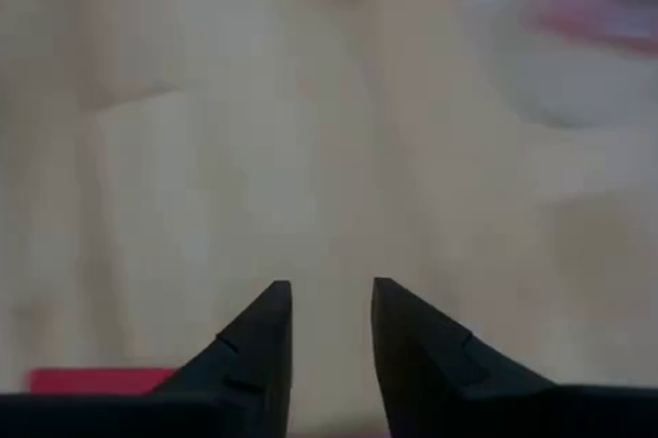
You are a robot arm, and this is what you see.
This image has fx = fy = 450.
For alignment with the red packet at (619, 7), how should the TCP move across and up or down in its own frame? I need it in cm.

13.5 to the right / 7.4 up

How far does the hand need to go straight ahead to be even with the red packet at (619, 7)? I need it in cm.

11.4

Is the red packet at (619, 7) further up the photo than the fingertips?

yes

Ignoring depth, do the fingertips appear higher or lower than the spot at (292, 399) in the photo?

higher

